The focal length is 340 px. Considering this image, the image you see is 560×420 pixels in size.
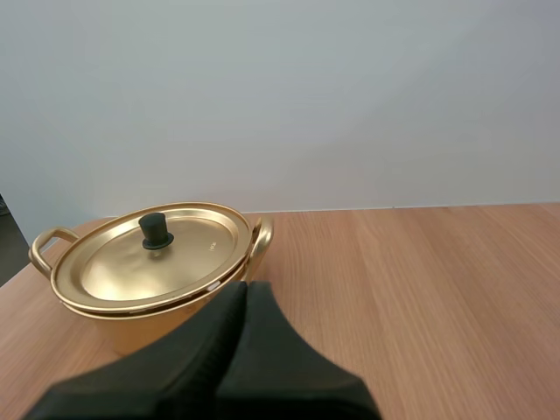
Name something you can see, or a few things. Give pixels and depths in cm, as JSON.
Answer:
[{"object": "pot", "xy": [132, 323], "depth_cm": 22.7}]

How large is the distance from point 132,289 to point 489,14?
46.0 cm

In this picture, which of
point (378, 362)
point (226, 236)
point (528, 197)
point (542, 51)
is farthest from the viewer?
point (528, 197)

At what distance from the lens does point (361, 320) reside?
306 mm

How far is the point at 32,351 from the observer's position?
0.969 ft

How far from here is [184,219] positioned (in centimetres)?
33.4

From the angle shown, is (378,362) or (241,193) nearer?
(378,362)

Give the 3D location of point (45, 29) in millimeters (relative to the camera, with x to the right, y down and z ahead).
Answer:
(-282, -212, 396)

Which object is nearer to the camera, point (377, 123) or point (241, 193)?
point (377, 123)

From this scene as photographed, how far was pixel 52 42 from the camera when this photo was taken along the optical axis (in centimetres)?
40.3

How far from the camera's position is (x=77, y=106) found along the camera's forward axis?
1.447 ft

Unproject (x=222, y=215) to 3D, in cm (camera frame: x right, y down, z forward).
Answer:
(-6.0, 0.6, 32.5)

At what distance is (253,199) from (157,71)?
0.680 feet

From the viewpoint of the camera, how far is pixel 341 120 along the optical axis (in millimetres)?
441

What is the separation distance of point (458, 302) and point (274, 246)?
0.210 meters

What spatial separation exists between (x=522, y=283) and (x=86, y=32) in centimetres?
55.4

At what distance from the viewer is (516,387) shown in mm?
241

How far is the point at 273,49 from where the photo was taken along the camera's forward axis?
0.404 meters
